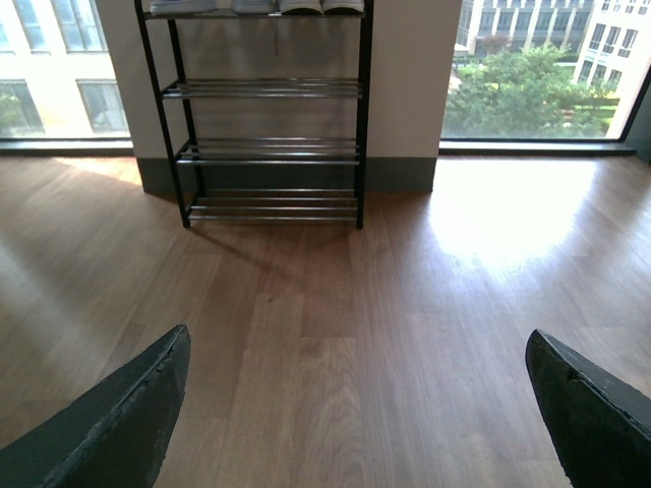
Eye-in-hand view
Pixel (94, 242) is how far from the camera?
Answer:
106 centimetres
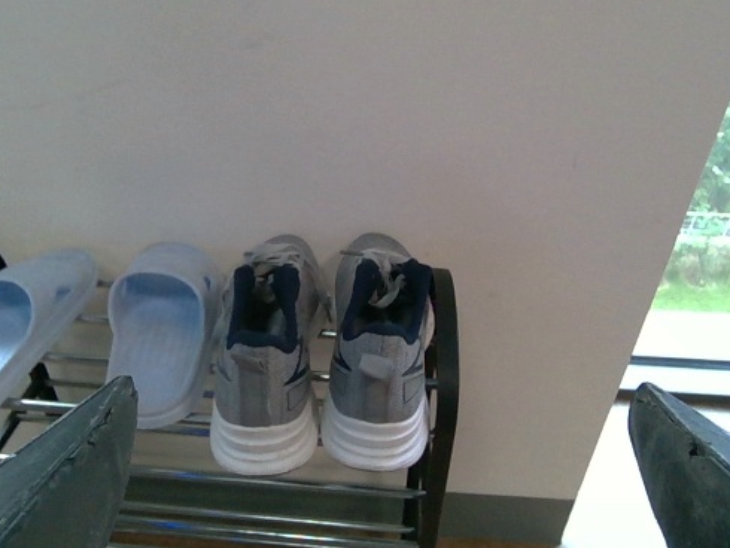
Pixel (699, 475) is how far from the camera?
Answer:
8 centimetres
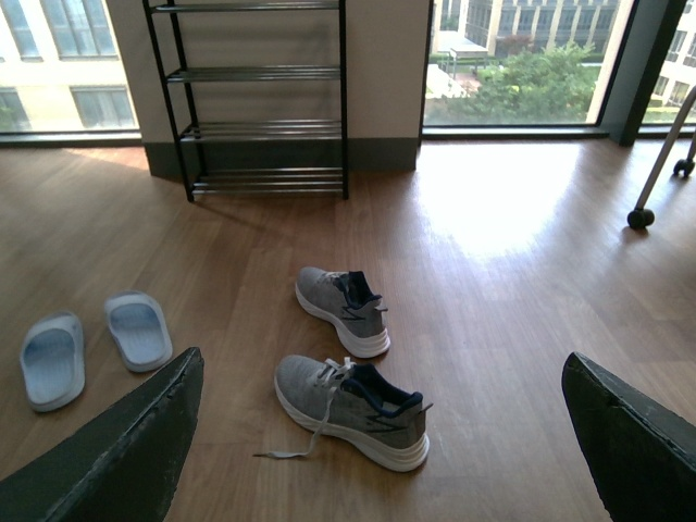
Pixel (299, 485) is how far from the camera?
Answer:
60 centimetres
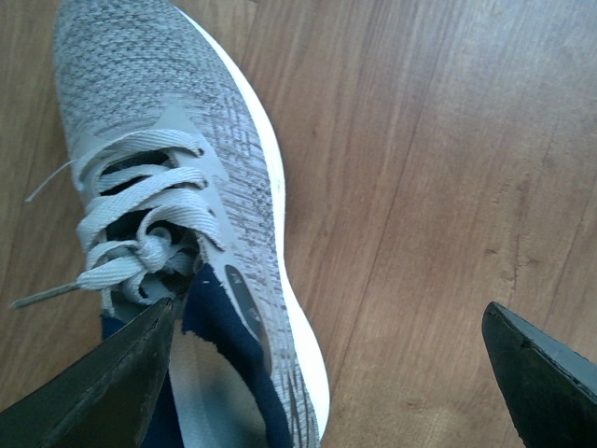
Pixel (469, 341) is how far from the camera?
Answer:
21 centimetres
